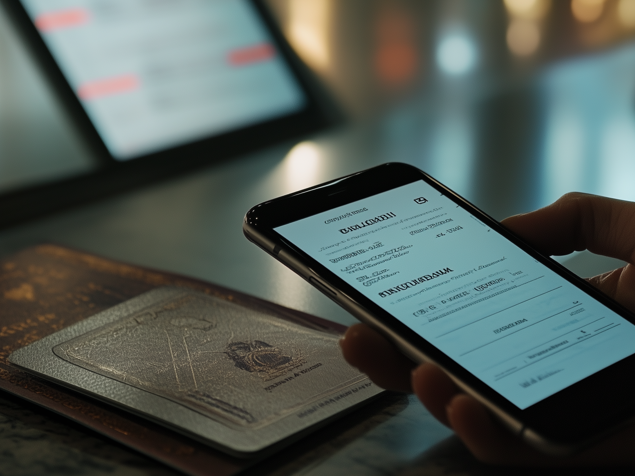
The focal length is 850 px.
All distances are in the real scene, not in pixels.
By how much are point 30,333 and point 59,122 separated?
82 centimetres

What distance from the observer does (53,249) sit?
22.8 inches

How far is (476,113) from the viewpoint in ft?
3.44

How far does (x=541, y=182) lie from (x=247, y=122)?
323mm

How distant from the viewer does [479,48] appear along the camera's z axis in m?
1.72

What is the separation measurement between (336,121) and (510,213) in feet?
1.14

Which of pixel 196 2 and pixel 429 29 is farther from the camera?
pixel 429 29

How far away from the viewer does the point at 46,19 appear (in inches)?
32.5

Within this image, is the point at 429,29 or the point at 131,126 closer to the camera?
the point at 131,126

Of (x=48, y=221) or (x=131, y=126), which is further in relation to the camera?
(x=131, y=126)

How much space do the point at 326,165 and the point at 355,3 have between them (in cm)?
175

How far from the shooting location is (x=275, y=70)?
3.26ft

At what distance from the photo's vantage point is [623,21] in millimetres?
2130

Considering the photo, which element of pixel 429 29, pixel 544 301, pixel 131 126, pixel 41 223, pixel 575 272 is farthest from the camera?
pixel 429 29

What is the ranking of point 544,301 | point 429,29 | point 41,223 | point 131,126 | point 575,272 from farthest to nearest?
point 429,29 > point 131,126 > point 41,223 > point 575,272 > point 544,301

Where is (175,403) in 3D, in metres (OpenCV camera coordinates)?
(-0.06, 0.07, 0.37)

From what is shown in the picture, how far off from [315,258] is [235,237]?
272 mm

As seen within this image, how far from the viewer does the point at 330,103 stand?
1.03m

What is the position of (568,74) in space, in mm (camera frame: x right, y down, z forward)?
(377, -246, 1270)

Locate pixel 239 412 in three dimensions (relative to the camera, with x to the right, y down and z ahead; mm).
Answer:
(-34, 75, 369)

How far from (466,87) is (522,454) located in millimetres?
1017

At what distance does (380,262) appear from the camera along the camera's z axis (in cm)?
40

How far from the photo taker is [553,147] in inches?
35.9
